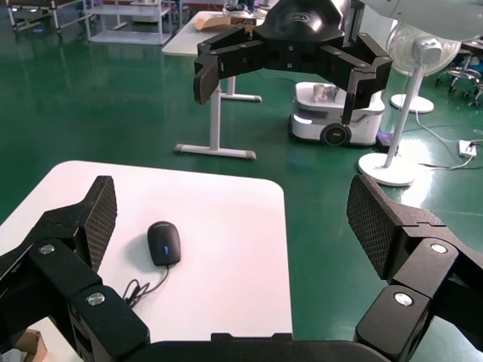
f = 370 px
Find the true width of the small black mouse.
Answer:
Approximately 5.3cm.
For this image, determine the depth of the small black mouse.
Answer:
I'd estimate 62.9cm.
